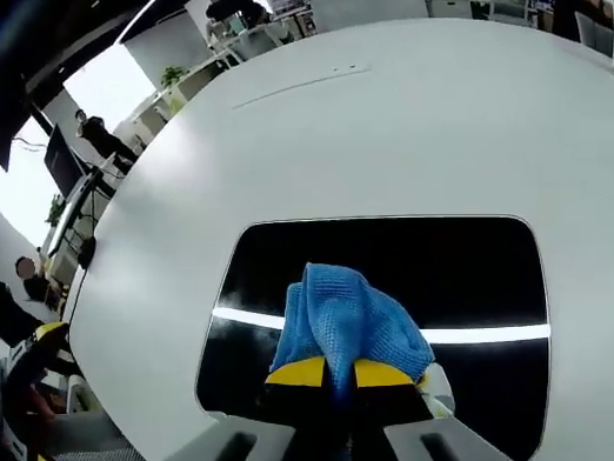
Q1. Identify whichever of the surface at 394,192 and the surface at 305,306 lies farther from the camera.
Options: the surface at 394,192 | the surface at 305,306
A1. the surface at 394,192

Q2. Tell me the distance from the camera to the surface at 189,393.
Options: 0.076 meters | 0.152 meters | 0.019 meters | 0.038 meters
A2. 0.152 meters

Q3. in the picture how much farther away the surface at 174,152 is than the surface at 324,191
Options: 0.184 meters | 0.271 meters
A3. 0.271 meters

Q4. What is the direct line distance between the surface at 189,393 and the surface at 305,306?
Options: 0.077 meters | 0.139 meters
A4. 0.139 meters

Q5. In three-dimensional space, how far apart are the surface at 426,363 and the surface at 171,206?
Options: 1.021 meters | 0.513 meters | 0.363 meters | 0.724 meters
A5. 0.363 meters

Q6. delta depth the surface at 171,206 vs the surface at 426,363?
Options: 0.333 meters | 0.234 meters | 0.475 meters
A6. 0.234 meters

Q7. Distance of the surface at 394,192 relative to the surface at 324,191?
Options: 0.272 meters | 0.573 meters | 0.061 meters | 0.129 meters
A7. 0.061 meters

